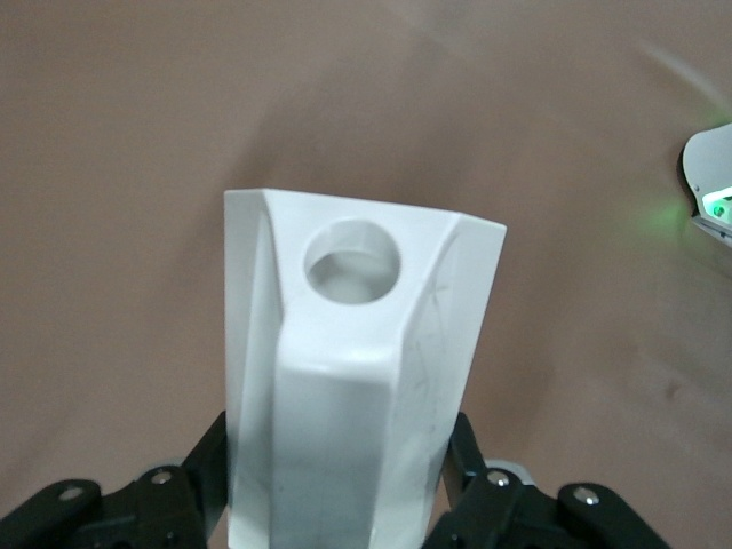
(1) Need depth of the point at (93, 475) from the camera.
Solution: 44.2 centimetres
(2) What's the distance to the point at (554, 38) from the camera position?
Solution: 70.8 centimetres
(3) How far is the point at (220, 503) from where the picture was taken?
Solution: 13.1 centimetres
(4) depth of the point at (468, 41)
Solution: 66.4 centimetres
(5) I need to know: is the point at (582, 336) over 140 centimetres from the camera?
Solution: no
(6) The point at (368, 138) farther than the point at (389, 278) by?
Solution: 46.0 centimetres
